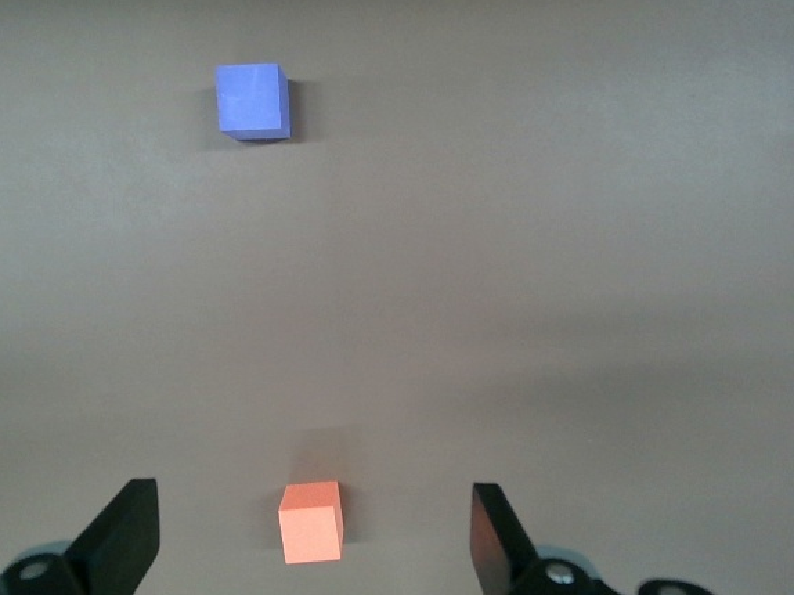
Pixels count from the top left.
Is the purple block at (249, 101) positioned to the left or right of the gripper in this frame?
left

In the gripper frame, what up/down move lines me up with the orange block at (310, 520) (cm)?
down by 23

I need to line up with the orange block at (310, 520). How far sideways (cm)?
left by 3

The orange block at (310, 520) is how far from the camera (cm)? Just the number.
57

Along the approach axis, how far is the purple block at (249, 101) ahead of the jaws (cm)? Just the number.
37

